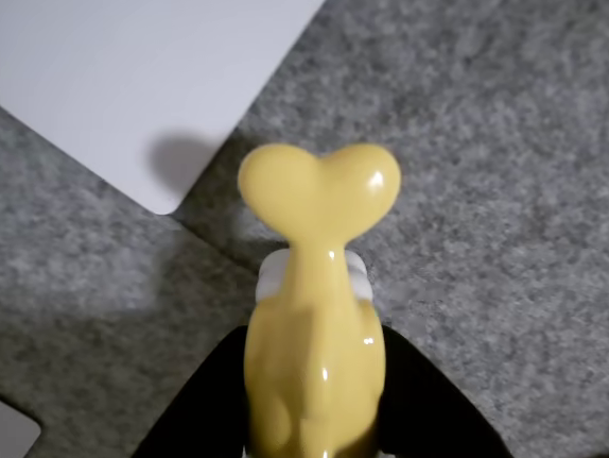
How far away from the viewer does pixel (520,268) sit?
From where the picture was taken, pixel (520,268) is about 14 cm away.

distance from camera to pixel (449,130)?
The camera is separated from pixel (449,130) by 12 cm.

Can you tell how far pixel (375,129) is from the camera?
From the viewpoint of this photo, pixel (375,129) is 11 cm away.

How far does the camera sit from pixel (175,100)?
The camera sees pixel (175,100) at a depth of 11 cm.

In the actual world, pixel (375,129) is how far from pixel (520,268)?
The segment joining pixel (375,129) and pixel (520,268) has a length of 11 cm.

